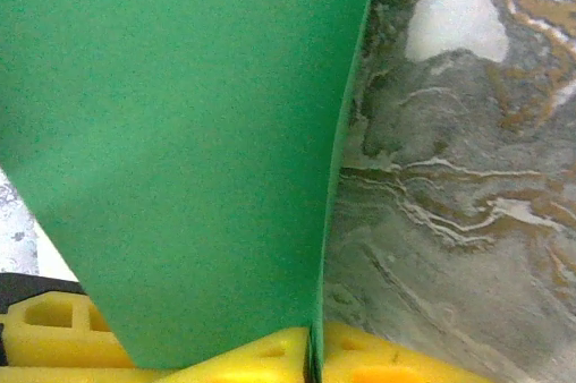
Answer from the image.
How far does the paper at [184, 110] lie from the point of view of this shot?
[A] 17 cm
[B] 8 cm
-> [B]
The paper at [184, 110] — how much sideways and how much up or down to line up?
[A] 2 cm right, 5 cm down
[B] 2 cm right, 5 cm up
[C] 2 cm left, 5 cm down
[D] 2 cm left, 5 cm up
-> [D]
